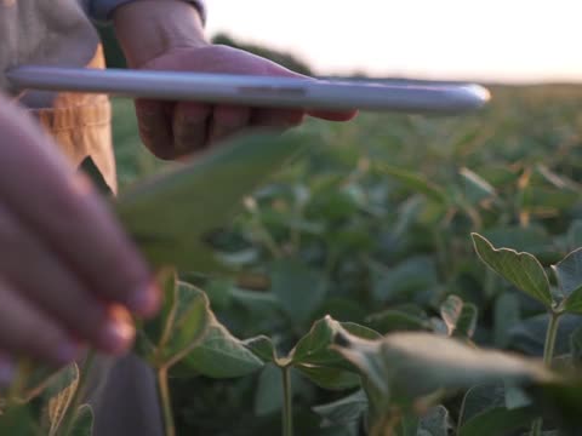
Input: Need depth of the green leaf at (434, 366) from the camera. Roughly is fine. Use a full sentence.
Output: The green leaf at (434, 366) sits 450 mm from the camera.
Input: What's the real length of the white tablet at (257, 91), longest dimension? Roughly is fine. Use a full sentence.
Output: In real life, the white tablet at (257, 91) is about 219 mm long.
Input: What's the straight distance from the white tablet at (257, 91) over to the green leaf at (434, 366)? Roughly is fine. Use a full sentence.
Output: From the white tablet at (257, 91) to the green leaf at (434, 366) it is 184 mm.
